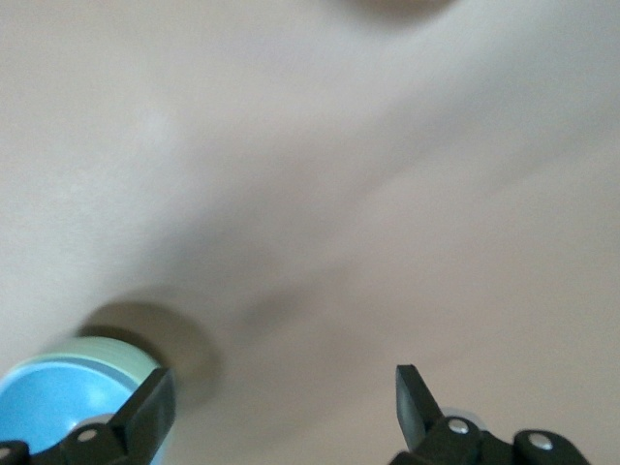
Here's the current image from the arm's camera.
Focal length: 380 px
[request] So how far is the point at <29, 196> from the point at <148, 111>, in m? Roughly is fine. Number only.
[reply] 0.12
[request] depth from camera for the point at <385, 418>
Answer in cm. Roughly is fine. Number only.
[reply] 38
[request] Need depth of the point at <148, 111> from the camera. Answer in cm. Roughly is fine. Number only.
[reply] 27
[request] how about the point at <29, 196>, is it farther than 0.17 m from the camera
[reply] Yes
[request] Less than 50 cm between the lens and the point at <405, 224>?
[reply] Yes
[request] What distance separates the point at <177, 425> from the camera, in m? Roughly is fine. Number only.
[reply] 0.38
